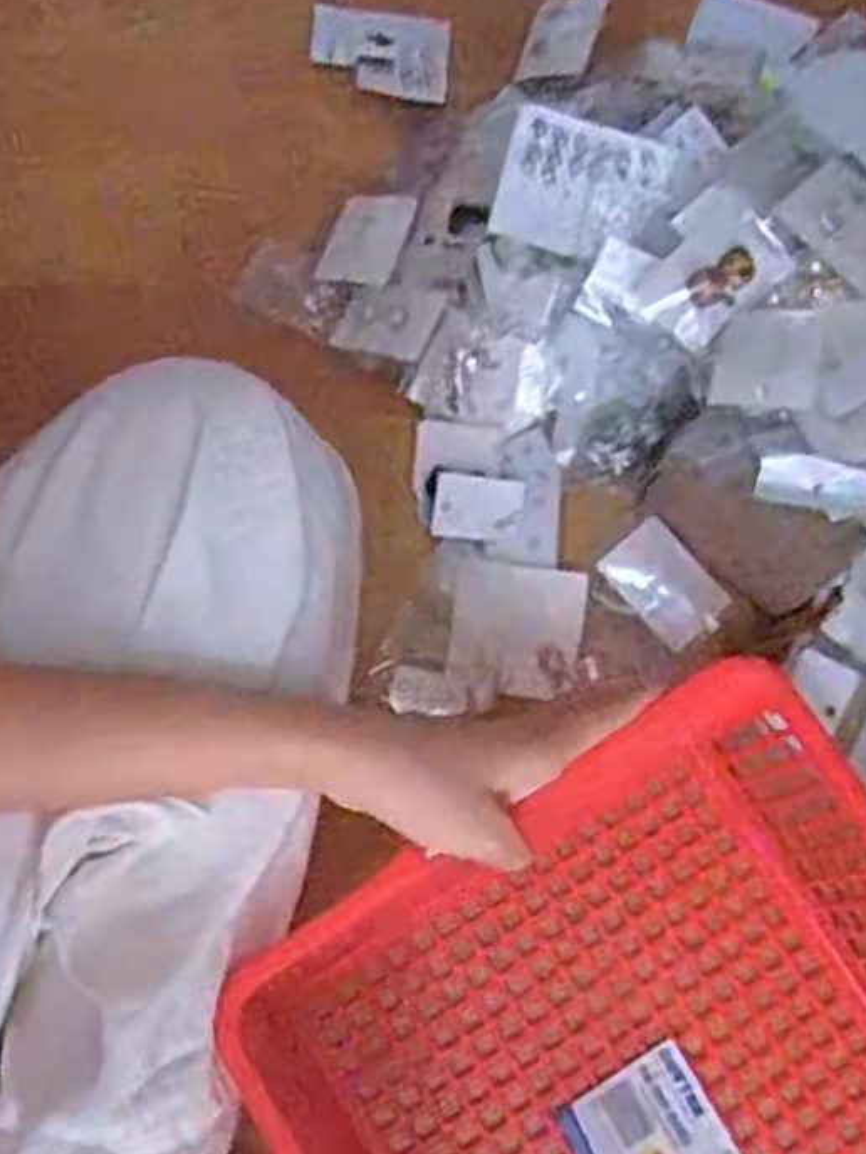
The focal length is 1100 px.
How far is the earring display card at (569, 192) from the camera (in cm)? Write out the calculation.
Edges: (505, 149), (662, 199)
Real size ≈ 8.7 cm
Size in the image = √((662 - 505)² + (199 - 149)²) = 165 px
Depth = focal length × real size / size in the image = 1100 × 8.7 / 165 = 58.0 cm
